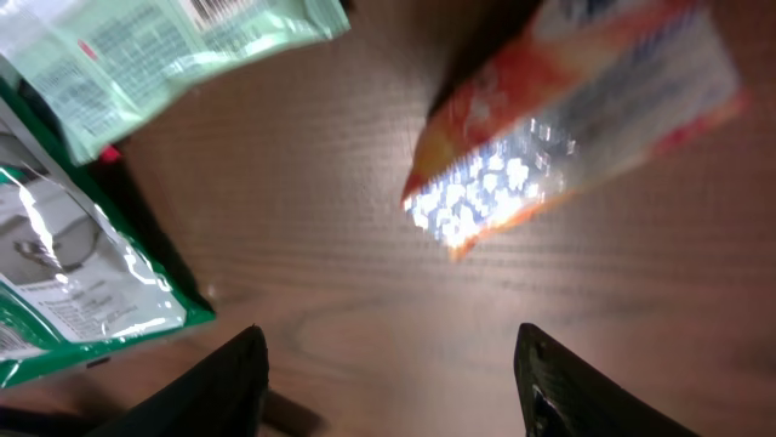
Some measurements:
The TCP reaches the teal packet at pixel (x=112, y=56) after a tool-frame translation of 0.09 m left, 0.07 m up and 0.07 m forward.
